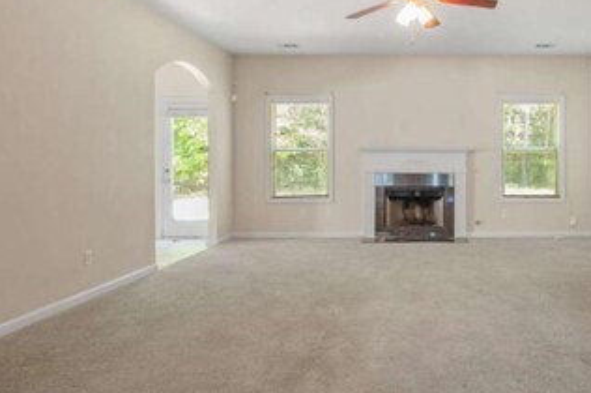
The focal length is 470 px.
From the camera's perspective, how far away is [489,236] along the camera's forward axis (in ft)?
20.6

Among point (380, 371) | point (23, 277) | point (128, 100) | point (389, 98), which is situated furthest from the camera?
point (389, 98)

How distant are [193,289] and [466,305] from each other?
2.33 metres

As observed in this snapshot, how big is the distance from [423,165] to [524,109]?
169 cm

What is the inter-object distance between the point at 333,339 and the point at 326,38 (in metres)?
3.94

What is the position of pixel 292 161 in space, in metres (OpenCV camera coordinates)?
(0.04, -0.51, 7.01)

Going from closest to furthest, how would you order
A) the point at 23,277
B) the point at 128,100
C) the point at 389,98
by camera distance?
the point at 23,277
the point at 128,100
the point at 389,98

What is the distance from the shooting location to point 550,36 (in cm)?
502

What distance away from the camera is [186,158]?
7460 mm

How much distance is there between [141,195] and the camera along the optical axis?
5.01m

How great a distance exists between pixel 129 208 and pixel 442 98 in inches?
162

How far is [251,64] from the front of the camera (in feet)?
22.9

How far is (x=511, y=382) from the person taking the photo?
7.23 ft

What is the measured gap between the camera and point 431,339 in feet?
9.33

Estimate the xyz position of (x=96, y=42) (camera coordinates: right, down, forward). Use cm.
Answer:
(-153, -128, 433)

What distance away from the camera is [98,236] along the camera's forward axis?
4444 mm

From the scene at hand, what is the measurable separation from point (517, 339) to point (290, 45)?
4.75 m

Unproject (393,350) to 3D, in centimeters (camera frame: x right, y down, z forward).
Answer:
(59, 89, 274)

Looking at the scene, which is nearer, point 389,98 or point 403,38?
point 403,38

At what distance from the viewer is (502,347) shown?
2628 millimetres

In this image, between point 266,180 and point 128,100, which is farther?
point 266,180

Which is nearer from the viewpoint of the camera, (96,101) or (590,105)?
(96,101)

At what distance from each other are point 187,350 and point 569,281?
123 inches
